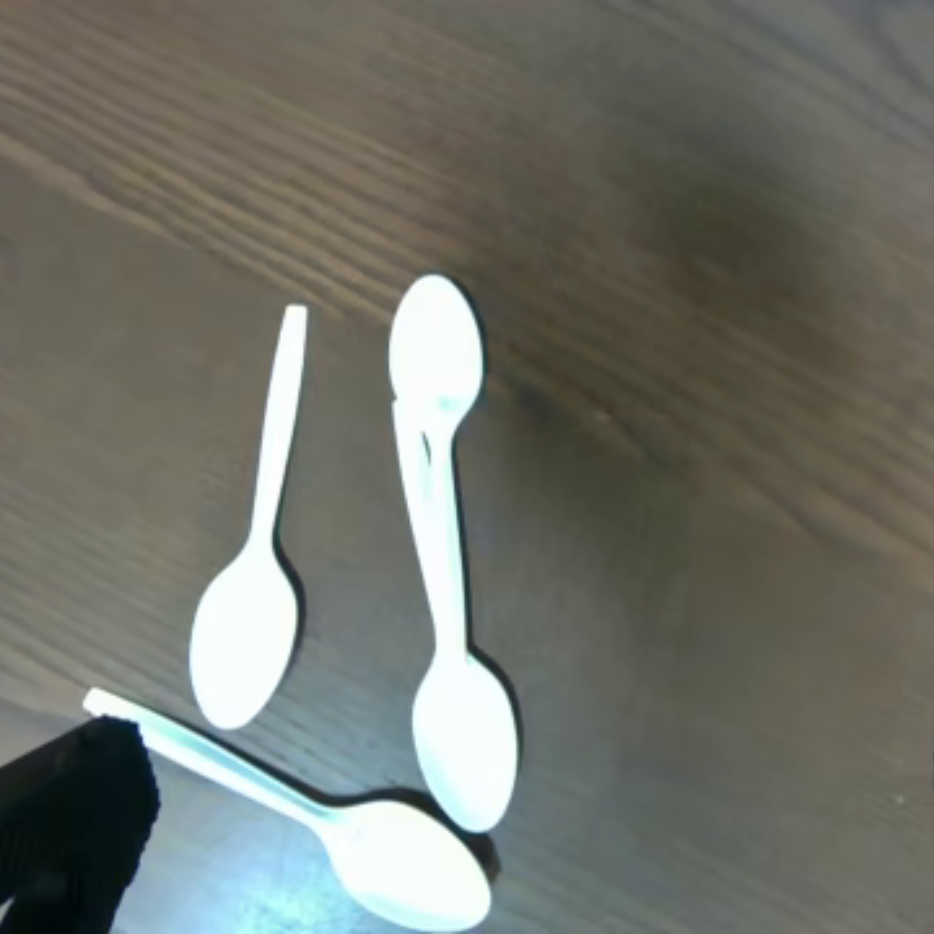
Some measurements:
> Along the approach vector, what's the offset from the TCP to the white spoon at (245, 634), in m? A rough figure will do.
The white spoon at (245, 634): 0.19 m.
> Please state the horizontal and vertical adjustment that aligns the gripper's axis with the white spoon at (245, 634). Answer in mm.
You'd move 111 mm to the left and 127 mm down.
